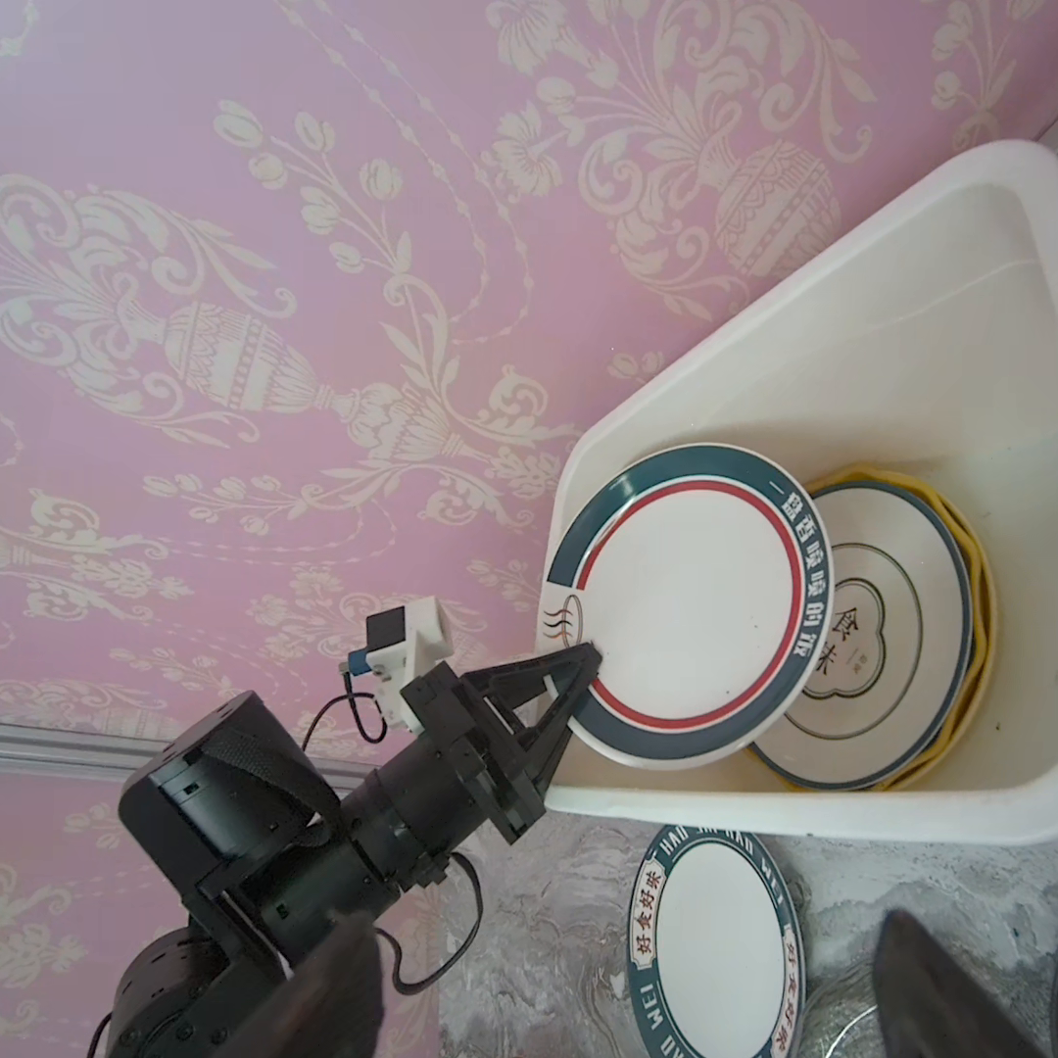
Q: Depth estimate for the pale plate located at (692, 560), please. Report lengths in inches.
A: 15.4 inches
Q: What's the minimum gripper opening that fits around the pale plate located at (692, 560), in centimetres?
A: 14.5 centimetres
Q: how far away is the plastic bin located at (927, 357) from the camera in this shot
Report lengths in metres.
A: 0.323 metres
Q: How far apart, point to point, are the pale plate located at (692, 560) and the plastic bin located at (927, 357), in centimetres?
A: 15.6 centimetres
